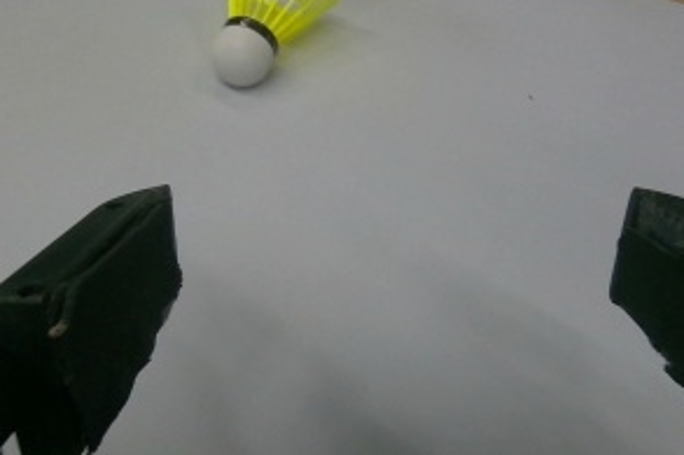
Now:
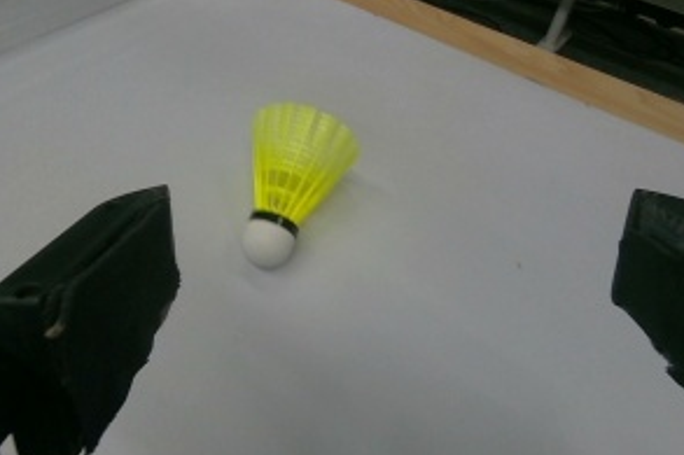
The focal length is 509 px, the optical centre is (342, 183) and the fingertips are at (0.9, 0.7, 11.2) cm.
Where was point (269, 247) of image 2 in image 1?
[244, 56]
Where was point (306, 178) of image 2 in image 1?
out of view
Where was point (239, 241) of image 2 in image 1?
[211, 59]
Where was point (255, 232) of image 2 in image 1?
[229, 37]
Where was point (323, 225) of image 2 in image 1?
[303, 56]
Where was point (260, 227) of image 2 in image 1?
[234, 32]
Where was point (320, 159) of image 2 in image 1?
out of view
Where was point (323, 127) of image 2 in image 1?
out of view
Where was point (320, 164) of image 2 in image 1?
out of view
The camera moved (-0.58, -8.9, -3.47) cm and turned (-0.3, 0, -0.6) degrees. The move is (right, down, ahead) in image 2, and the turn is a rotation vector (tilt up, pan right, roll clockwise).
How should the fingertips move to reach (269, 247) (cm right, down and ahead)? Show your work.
In image 1: (244, 56)
Lens distortion: small
With the camera's turn undone = (244, 56) rotated by (0.3, 0, 0.6) degrees = (245, 52)
Shift in y = 52 - 247 = -195 px
Pixels from centre = 52 - 183 = -131 px
Depth = (focal length * move down - pixels from centre * move ahead) / shift = (509 * (-8.9) - (-131) * (-3.47)) / (-195) = (-4530.1 - 454.57) / (-195) = -4984.67 / (-195) = 25.6 cm
Right of the camera = (x - centre x) * depth / focal length = (269 - 342) * 25.6 / 509 = -3.7 cm
Down from the camera = (y - centre y) * depth / focal length = (247 - 183) * 25.6 / 509 = 3.2 cm
Offset = (right, down, depth) - fingertips = (-3.7, 3.2, 25.6) - (0.9, 0.7, 11.2) = (-4.6, 2.5, 14.4) cm
Between the fingers? no
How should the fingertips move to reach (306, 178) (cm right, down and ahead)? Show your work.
In image 1: out of view, so can't triangulate
Depth by eye: about 26.6 cm
Right of the camera = (x - centre x) * depth / focal length = (306 - 342) * 26.6 / 509 = -1.9 cm
Down from the camera = (y - centre y) * depth / focal length = (178 - 183) * 26.6 / 509 = -0.3 cm
Offset = (right, down, depth) - fingertips = (-1.9, -0.3, 26.6) - (0.9, 0.7, 11.2) = (-2.8, -1.0, 15.4) cm
Between the fingers? no
